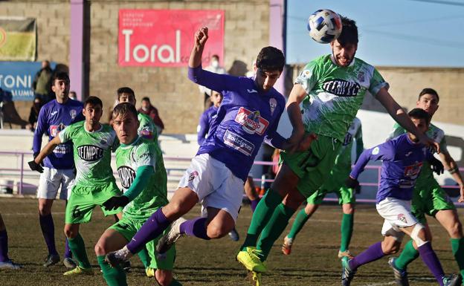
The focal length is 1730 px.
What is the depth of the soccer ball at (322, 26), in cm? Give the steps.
Edge pixels: (324, 8), (324, 43)
True size ≈ 29.8 cm
Apparent size = 43 - 8 = 35 px
Depth = focal length × true size / apparent size = 1730 × 29.8 / 35 = 1473.0 cm
